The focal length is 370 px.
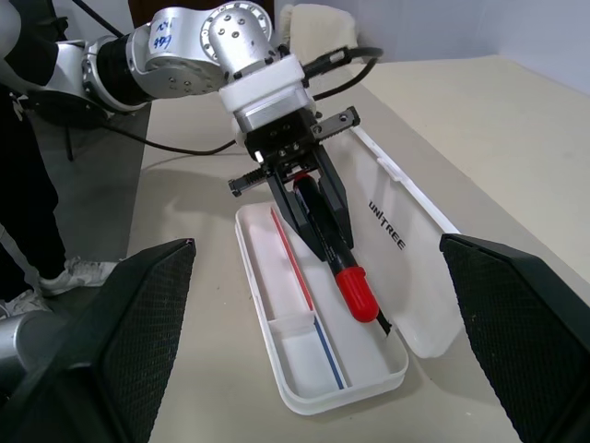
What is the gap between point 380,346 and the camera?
0.853 ft

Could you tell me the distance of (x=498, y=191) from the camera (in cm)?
44.3

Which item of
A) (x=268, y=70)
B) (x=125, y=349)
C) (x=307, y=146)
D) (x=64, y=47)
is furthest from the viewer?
(x=64, y=47)

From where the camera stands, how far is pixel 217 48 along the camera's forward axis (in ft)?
0.872

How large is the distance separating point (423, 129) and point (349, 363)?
0.435 m

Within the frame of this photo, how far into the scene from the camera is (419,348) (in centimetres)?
24.0

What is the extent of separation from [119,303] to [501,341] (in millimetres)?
75

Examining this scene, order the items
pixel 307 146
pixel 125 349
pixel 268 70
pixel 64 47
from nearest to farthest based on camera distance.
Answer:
pixel 125 349
pixel 268 70
pixel 307 146
pixel 64 47

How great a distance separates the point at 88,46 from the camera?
12.91 inches

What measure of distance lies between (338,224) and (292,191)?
0.041m

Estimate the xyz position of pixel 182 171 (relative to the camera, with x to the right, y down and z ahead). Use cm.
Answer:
(-13.3, -6.0, 45.0)

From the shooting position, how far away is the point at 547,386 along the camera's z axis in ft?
0.204

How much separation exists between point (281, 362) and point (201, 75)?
0.741 feet

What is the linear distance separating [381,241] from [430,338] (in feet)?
0.257

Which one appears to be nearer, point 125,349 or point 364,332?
point 125,349

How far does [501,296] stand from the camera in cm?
7.5

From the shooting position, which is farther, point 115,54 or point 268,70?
point 115,54

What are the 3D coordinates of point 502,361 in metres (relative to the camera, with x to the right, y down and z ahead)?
(0.044, 0.029, 0.074)

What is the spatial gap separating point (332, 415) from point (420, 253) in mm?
119

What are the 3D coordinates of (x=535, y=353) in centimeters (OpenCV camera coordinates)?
(4.4, 2.4, 6.5)

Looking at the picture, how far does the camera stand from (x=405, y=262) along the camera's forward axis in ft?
0.828

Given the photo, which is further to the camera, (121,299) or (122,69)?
(122,69)

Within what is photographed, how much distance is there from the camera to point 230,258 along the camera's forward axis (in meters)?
0.339
